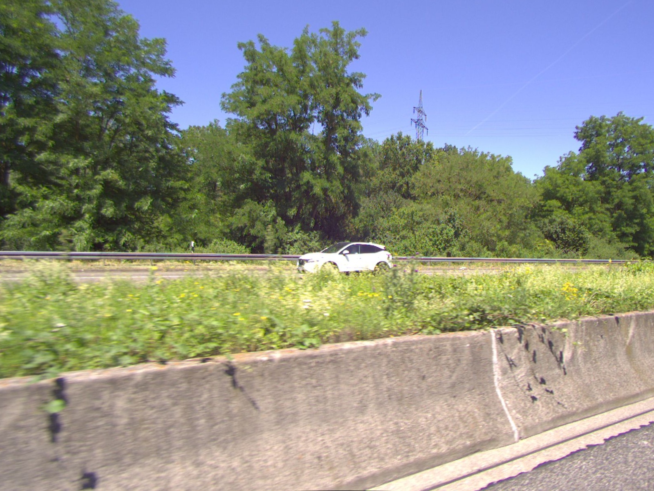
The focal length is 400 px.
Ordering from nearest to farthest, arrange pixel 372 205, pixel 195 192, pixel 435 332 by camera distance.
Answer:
pixel 435 332 < pixel 195 192 < pixel 372 205

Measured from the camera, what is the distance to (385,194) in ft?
221

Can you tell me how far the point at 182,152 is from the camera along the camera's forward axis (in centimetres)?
2818

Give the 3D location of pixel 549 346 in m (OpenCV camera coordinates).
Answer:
(2.12, 0.92, 3.72)

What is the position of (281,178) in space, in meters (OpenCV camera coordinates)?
(-3.15, -4.40, 27.86)

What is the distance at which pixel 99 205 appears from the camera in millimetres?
22331

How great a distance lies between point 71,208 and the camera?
849 inches

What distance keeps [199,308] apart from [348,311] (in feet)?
3.97

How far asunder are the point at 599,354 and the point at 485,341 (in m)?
1.68

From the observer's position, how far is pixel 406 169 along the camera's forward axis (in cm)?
7234

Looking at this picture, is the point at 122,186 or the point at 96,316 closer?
the point at 96,316

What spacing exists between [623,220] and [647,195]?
12.5 feet

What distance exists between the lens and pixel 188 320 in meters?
2.52

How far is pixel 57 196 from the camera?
20594 mm

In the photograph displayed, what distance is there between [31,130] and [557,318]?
23418mm

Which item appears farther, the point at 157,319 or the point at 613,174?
the point at 613,174

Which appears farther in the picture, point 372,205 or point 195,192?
point 372,205

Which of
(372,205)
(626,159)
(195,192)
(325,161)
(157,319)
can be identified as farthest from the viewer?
(372,205)

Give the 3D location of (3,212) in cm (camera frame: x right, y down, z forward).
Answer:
(-1690, -164, 2183)

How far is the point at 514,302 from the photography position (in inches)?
145

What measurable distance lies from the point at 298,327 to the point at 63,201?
835 inches

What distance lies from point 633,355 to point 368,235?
27006 millimetres

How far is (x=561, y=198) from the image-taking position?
5460 centimetres
